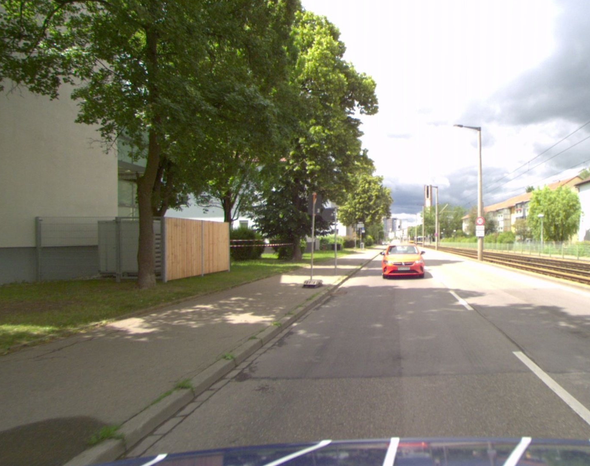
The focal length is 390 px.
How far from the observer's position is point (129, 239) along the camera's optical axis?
14.0 metres

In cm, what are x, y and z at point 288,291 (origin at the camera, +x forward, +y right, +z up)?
(1265, -4, -185)

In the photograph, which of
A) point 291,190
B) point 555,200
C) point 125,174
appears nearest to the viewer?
point 125,174

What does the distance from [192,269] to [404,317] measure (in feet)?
26.3

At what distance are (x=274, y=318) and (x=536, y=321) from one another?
5.41 m

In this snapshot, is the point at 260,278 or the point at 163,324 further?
the point at 260,278

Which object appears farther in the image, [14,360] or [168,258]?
[168,258]

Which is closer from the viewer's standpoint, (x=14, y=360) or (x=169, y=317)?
(x=14, y=360)

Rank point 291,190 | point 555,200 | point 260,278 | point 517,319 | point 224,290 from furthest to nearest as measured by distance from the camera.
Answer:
point 555,200, point 291,190, point 260,278, point 224,290, point 517,319

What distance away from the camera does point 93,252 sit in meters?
15.8

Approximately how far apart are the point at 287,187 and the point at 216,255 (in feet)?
40.2

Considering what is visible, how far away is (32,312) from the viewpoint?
9377 mm

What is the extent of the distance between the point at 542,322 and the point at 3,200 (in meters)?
14.0

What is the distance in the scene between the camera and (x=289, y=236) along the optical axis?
25823 mm

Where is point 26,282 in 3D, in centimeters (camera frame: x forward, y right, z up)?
(1349, -727, -145)

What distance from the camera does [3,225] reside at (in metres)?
12.9

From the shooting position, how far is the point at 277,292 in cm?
1249

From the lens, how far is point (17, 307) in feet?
32.5

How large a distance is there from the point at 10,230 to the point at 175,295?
5.04m

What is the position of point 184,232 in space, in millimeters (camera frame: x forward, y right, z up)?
(13600, -3190, -10)

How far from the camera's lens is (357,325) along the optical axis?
769cm

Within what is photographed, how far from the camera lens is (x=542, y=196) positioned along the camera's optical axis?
3968cm

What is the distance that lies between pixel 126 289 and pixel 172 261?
1.41 metres
